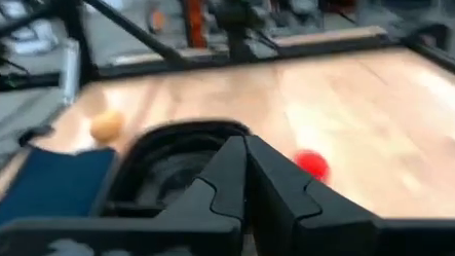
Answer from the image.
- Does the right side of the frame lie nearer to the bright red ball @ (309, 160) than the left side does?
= yes
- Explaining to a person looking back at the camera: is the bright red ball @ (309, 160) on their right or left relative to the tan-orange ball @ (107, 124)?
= left
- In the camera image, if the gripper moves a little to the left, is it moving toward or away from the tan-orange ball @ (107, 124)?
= toward
